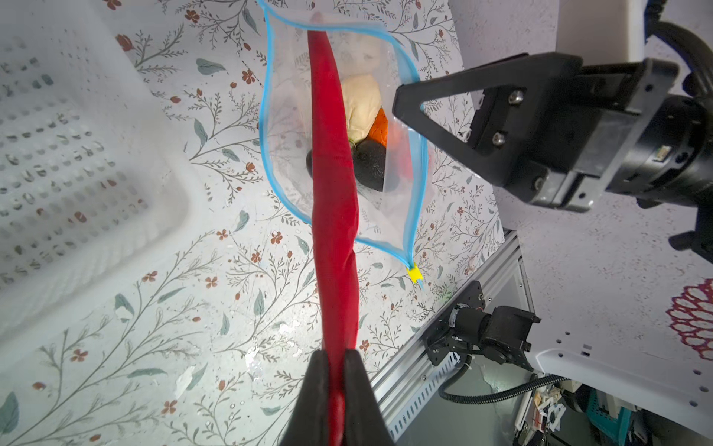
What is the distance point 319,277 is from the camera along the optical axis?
0.109 meters

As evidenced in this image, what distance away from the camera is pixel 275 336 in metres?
0.340

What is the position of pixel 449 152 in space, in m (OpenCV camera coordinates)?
(0.071, -0.040, 0.155)

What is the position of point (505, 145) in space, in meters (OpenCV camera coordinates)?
(0.098, -0.041, 0.142)

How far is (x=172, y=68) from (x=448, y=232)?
0.525 meters

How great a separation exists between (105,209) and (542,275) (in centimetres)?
90.4

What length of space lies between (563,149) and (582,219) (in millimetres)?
619

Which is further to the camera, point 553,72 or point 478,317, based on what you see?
point 478,317

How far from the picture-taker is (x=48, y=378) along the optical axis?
0.761 feet

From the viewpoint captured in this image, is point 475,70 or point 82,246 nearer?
point 475,70

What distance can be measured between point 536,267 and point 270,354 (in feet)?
2.351

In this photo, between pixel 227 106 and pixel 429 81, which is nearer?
pixel 429 81

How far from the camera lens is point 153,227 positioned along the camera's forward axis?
27.3cm

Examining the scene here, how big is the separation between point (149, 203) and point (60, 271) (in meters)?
0.092

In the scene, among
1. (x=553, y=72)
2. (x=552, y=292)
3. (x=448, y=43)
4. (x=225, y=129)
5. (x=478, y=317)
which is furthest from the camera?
(x=552, y=292)

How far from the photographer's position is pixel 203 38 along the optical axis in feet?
0.987

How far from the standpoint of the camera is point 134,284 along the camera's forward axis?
0.870 ft

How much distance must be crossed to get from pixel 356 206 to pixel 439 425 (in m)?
0.588

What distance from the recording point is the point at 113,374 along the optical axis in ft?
0.838

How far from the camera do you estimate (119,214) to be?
0.257 metres

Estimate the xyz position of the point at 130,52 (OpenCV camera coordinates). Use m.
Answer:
(-0.217, -0.169, 0.265)

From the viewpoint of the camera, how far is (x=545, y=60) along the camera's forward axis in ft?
0.411

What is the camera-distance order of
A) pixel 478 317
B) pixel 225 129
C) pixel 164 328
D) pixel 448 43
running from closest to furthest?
pixel 164 328 → pixel 225 129 → pixel 478 317 → pixel 448 43
